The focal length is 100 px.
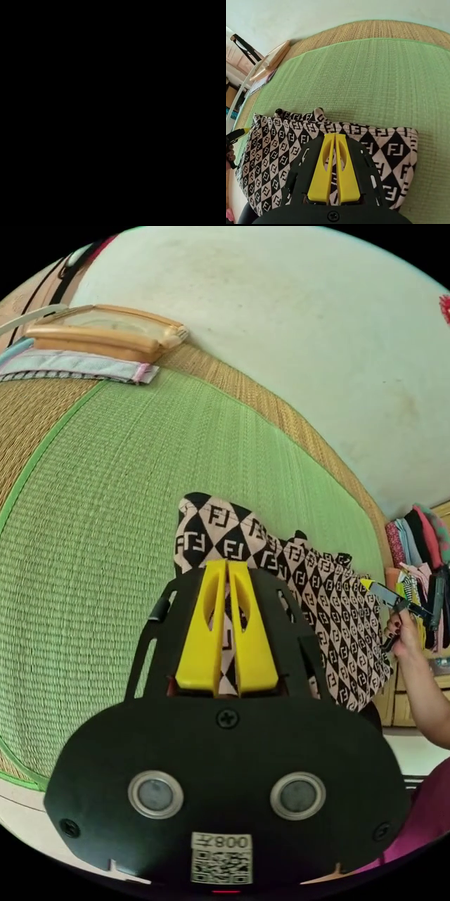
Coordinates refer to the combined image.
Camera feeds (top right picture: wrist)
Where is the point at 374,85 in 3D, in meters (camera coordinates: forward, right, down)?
(0.313, 0.113, -0.085)

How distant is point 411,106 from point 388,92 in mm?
80

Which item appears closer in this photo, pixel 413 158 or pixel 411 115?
pixel 413 158

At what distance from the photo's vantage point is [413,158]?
15.0cm

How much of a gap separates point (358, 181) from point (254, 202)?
1.405ft

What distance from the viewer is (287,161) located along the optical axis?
0.267 metres

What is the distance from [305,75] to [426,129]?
0.527 m

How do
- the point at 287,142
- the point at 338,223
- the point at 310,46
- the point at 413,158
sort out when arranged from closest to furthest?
the point at 338,223
the point at 413,158
the point at 287,142
the point at 310,46

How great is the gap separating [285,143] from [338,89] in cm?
26.7

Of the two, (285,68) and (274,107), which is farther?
(285,68)

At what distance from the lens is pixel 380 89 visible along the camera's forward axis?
0.298 meters

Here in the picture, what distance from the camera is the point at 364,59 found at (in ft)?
1.265

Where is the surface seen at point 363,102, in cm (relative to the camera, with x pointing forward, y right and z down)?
(30.0, 7.4, -2.9)

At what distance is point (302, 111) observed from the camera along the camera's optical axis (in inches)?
15.15

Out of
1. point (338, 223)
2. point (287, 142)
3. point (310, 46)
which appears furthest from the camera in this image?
point (310, 46)

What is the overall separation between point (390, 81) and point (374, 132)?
18.1 cm

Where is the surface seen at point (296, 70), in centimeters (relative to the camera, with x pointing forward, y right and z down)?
(56.0, -23.3, -24.7)

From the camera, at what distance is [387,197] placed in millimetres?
127

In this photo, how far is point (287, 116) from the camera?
392 millimetres

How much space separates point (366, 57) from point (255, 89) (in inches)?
37.47

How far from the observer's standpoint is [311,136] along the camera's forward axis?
10.88 inches

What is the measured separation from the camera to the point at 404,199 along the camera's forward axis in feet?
0.452
